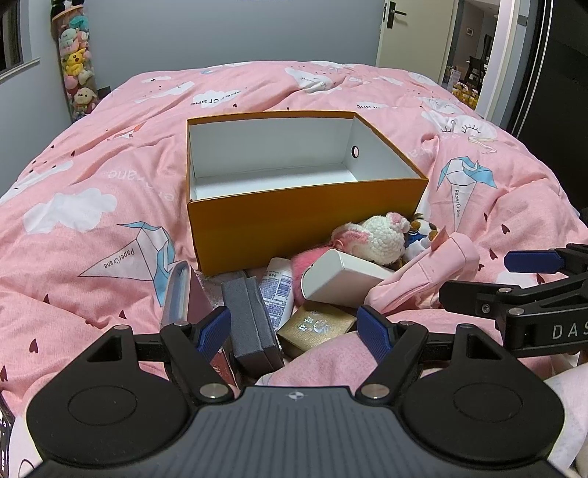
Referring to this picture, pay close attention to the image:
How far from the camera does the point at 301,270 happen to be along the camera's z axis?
306 mm

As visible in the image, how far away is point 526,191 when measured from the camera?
0.932 ft

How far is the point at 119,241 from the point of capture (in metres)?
0.27

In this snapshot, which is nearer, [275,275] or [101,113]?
[275,275]

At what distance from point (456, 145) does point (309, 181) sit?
0.935ft

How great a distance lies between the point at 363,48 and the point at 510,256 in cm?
236.5

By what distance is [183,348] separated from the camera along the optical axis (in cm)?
7.8

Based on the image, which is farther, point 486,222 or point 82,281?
point 486,222

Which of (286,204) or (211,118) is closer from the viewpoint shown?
(286,204)

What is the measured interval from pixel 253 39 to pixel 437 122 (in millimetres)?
1806

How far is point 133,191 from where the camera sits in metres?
0.33

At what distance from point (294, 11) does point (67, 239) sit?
2.21m

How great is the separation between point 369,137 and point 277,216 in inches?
9.88

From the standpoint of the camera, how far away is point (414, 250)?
296 mm

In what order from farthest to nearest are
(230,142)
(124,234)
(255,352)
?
(230,142)
(124,234)
(255,352)

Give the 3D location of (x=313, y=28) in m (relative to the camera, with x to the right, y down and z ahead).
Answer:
(0.142, -1.700, 1.646)

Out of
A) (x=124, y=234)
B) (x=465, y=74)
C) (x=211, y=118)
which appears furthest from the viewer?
(x=465, y=74)

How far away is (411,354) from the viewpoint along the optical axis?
0.07 m

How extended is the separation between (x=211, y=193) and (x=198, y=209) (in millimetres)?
189

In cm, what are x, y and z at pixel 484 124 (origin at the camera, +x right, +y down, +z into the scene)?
(48.9, -31.1, 53.4)

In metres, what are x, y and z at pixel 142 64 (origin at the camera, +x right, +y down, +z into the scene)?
(-1.201, -1.414, 1.539)

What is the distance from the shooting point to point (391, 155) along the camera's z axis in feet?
1.27

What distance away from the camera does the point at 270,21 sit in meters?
1.56
